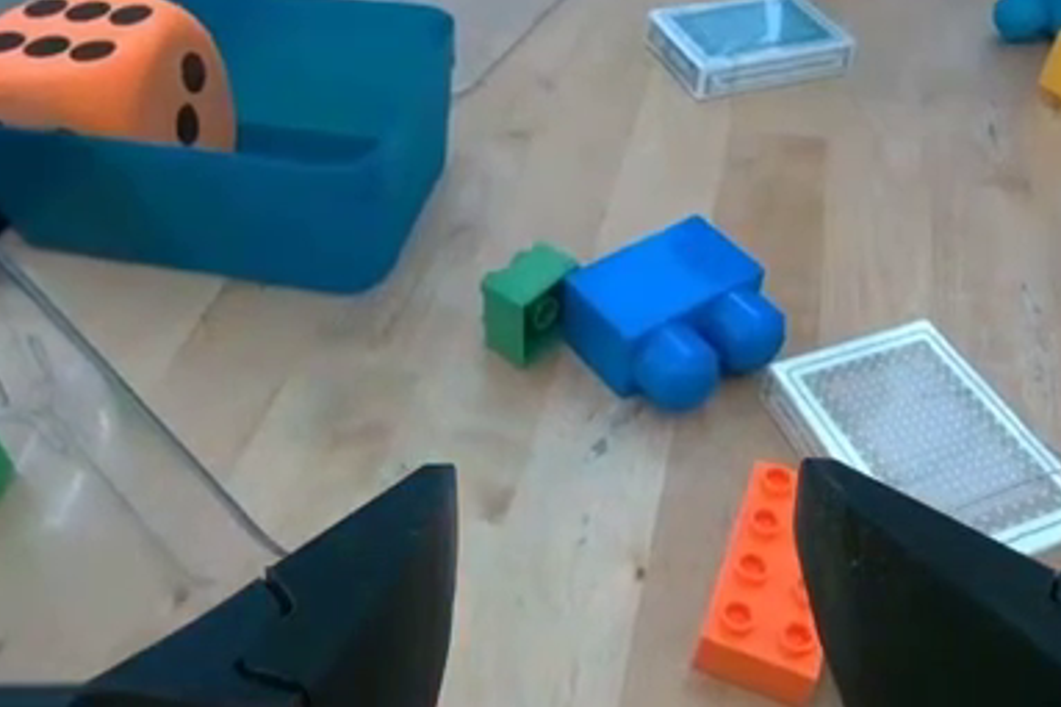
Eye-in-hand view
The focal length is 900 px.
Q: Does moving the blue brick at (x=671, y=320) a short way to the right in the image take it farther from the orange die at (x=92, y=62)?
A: yes
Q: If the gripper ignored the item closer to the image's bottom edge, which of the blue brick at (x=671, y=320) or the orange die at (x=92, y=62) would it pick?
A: the orange die
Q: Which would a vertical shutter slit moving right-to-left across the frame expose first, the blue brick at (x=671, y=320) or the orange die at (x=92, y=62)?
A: the blue brick
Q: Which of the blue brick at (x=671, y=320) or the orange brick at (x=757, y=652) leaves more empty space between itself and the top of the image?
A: the orange brick
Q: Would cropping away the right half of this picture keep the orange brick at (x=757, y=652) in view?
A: no
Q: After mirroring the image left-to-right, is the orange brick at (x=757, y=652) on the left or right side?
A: left
